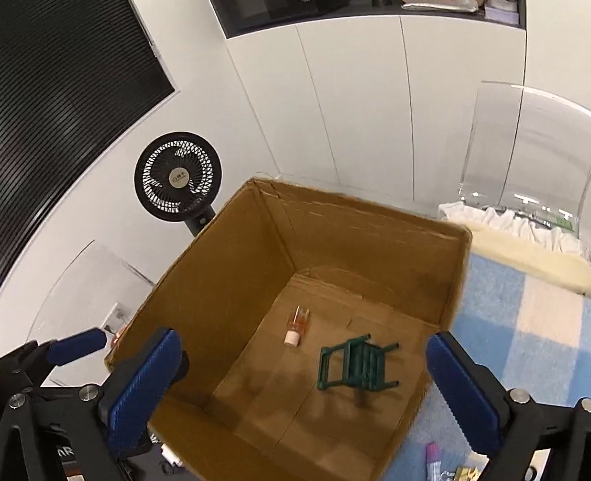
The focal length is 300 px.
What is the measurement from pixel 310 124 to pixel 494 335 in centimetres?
126.8

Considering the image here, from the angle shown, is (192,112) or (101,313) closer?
(101,313)

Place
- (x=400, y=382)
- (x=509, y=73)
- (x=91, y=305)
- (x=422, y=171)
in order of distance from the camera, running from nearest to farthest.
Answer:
(x=400, y=382) < (x=509, y=73) < (x=91, y=305) < (x=422, y=171)

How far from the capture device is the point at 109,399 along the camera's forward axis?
0.06 m

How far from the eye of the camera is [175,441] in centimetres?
19.7

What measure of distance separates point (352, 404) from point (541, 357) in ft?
0.97

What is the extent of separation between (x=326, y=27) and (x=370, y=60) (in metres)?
0.21

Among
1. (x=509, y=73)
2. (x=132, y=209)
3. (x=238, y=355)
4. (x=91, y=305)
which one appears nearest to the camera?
(x=238, y=355)

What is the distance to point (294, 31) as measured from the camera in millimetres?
978

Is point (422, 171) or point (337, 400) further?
point (422, 171)

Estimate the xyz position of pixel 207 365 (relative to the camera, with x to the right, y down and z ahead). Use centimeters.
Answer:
(-12.7, 17.8, 38.2)

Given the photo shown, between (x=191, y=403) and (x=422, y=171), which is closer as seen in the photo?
(x=191, y=403)

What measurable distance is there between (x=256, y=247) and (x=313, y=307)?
0.448 feet

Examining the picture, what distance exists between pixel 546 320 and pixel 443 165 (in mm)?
950

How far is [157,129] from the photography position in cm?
110.2

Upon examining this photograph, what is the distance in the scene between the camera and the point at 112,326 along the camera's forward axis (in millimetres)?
1072

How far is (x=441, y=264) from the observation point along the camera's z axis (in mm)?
292

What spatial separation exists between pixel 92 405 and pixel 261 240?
1.189 feet

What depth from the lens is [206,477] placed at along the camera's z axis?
0.16m

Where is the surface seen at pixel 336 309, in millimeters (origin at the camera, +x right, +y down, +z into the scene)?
(63, 107, 447)

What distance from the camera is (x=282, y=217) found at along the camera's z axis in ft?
1.34

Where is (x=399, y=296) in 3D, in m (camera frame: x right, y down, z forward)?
(0.147, 0.078, 0.395)

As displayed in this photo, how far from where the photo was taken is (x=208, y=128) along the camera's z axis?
4.315 ft
